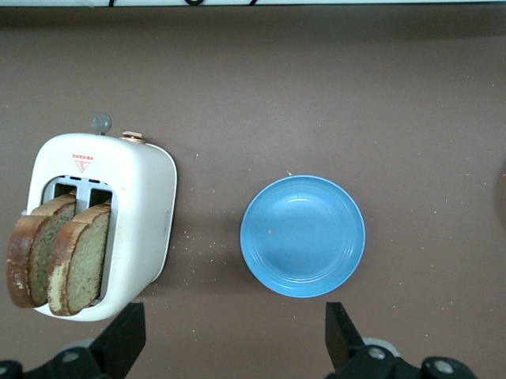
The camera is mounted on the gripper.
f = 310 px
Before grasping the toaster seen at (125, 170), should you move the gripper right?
no
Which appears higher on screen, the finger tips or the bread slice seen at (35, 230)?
The bread slice seen at (35, 230) is higher in the picture.
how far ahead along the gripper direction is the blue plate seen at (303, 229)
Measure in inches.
Roughly 13.4 inches.
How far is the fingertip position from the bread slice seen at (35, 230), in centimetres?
Estimated at 23.4 centimetres.
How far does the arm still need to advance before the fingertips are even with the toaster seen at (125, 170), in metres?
Approximately 0.189 metres.
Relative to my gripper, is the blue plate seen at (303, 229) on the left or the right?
I'd say right.
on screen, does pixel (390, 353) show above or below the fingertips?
In the picture, pixel (390, 353) is below the fingertips.
